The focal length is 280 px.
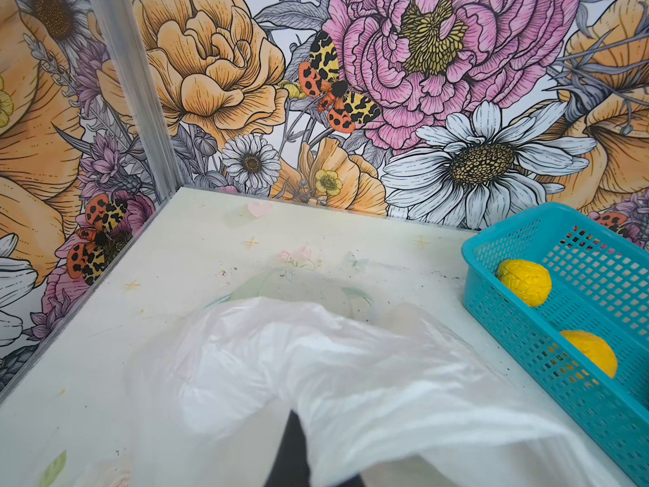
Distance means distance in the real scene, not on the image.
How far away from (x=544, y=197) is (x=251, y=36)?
59.6 cm

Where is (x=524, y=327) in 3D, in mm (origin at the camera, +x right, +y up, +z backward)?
(251, -99, -366)

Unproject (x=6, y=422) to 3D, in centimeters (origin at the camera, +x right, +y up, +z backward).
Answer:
(-35.8, -18.8, -30.7)

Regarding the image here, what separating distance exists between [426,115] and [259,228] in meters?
0.356

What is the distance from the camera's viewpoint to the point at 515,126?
1.563ft

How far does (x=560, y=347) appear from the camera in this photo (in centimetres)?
32.1

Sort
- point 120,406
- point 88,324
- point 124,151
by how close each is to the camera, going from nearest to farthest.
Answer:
point 120,406 < point 88,324 < point 124,151

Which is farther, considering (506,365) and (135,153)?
(135,153)

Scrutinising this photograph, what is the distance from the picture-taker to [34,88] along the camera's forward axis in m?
0.340

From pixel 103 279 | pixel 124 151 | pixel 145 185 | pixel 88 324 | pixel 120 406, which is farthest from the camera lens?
pixel 145 185

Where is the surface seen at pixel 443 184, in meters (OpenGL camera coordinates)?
(0.234, 0.110, -0.563)

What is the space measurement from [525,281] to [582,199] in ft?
0.826

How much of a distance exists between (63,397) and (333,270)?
386mm

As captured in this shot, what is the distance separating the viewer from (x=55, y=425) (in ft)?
1.016

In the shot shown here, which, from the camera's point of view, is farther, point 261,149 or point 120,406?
point 261,149

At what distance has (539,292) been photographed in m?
0.434

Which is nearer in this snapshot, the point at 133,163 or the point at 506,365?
the point at 506,365

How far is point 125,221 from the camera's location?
1.744 ft

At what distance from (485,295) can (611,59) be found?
0.357 m

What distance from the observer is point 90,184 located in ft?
1.453

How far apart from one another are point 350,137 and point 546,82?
305mm

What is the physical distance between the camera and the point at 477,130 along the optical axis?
488 mm

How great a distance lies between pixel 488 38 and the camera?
405 mm
